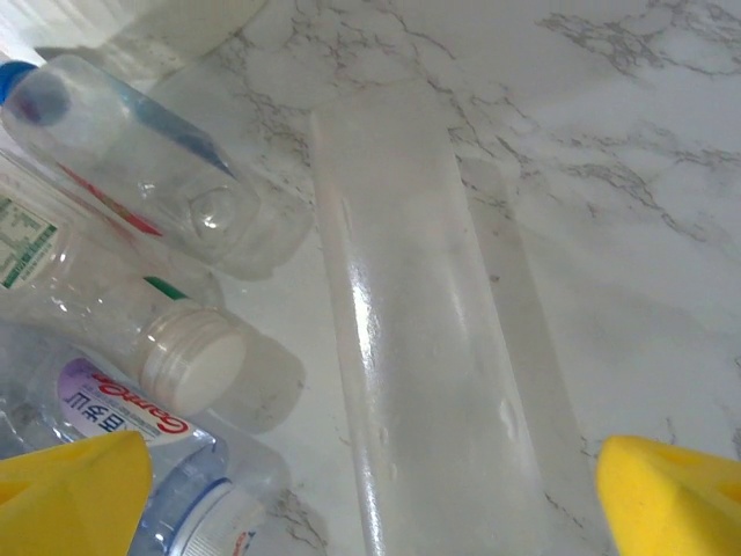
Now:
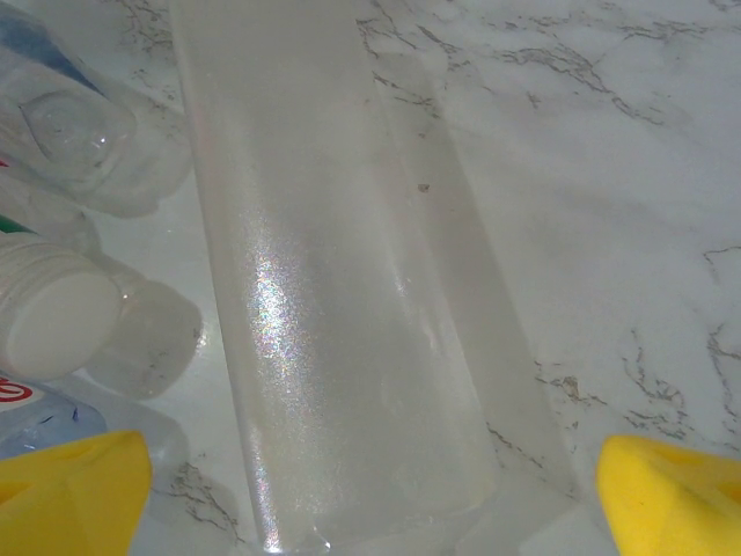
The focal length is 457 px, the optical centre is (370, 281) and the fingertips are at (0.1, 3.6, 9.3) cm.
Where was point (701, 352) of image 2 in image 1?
[726, 444]
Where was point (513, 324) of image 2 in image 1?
[565, 403]
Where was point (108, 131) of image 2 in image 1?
[240, 210]
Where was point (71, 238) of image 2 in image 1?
[201, 293]
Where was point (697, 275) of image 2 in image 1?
[727, 376]
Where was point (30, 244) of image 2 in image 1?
[192, 311]
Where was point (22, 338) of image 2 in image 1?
[187, 387]
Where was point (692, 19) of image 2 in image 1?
[736, 149]
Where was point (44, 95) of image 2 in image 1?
[207, 191]
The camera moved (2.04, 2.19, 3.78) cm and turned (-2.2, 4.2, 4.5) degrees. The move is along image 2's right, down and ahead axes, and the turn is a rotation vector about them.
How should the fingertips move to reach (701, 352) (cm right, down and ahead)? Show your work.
Match in image 1: (726, 444)
Lens distortion: small
With the camera's turn undone = (726, 444) rotated by (2.2, -4.2, -4.5) degrees = (681, 391)
Parallax in y = 391 - 352 = 39 px
Pixels from centre = 391 - 281 = 110 px
Depth = (focal length · move down - pixels from centre · move ahead) / parallax = (457 · 2.19 - 110 · 3.78) / 39 = (1000.83 - 415.8) / 39 = 585.03 / 39 = 15.0 cm
Right of the camera ≈ 11.0 cm
Down from the camera ≈ 2.4 cm
From the fingertips = (right, down, depth) - fingertips = (11.0, 2.4, 15.0) - (0.1, 3.6, 9.3) = (10.9, -1.2, 5.7) cm
Would the fingertips close on that exact spot? no
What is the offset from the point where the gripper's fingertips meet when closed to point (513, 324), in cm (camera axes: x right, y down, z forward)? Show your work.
Match in image 1: (565, 403)
Lens distortion: small
With the camera's turn undone = (565, 403) rotated by (2.2, -4.2, -4.5) degrees = (533, 367)
Parallax in y = 367 - 324 = 43 px
Pixels from centre = 367 - 281 = 86 px
Depth = (focal length · move down - pixels from centre · move ahead) / parallax = (457 · 2.19 - 86 · 3.78) / 43 = (1000.83 - 325.08) / 43 = 675.75 / 43 = 15.7 cm
Right of the camera = (x - centre x) · depth / focal length = (513 - 370) · 15.7 / 457 = 4.9 cm
Down from the camera = (y - centre y) · depth / focal length = (324 - 281) · 15.7 / 457 = 1.5 cm
From the fingertips = (right, down, depth) - fingertips = (4.9, 1.5, 15.7) - (0.1, 3.6, 9.3) = (4.8, -2.1, 6.4) cm
Would the fingertips close on that exact spot? no
